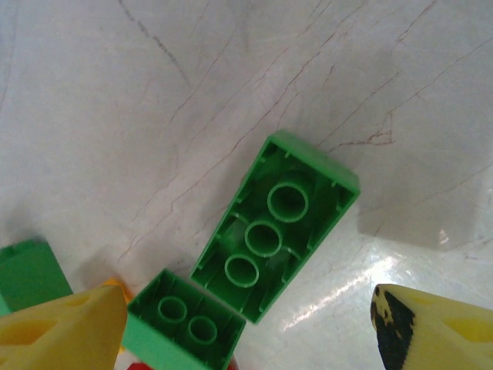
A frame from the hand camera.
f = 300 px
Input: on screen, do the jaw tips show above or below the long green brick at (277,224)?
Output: below
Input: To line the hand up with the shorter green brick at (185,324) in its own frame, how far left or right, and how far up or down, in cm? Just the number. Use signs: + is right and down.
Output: (-2.8, 4.4)
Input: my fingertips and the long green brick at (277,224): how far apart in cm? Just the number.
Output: 2.5
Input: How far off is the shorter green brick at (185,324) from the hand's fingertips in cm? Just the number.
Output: 5.8
